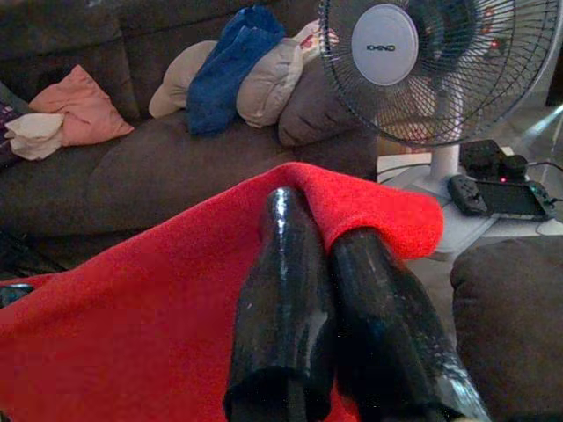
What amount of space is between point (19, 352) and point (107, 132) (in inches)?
48.27

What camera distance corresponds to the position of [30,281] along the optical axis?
0.203 m

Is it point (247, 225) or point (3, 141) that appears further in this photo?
point (3, 141)

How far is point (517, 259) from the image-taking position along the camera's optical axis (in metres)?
0.367

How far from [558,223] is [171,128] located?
1.047 m

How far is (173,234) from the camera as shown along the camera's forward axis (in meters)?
0.117

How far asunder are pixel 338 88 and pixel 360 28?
0.148 metres

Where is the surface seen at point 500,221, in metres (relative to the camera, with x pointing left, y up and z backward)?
(-0.426, -0.032, -0.680)

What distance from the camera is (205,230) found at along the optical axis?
11.3cm

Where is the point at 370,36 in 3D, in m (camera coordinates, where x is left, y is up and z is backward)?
(-0.119, 0.222, -0.464)

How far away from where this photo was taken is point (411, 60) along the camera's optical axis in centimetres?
44.0

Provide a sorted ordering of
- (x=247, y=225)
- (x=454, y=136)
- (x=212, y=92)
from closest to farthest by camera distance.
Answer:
1. (x=247, y=225)
2. (x=454, y=136)
3. (x=212, y=92)

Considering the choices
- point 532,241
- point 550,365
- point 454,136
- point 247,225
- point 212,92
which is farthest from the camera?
point 212,92

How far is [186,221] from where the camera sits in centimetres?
11.4

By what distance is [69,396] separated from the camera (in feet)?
0.579

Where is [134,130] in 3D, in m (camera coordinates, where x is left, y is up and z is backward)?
(0.532, 0.271, -1.283)

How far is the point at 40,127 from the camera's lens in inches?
46.87

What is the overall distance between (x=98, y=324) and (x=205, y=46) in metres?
1.199

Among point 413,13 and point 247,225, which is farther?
point 413,13

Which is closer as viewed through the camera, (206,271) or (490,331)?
(206,271)

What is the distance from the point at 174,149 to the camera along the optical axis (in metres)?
1.054

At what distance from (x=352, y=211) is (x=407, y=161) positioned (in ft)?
2.972

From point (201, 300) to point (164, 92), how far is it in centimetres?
129.3
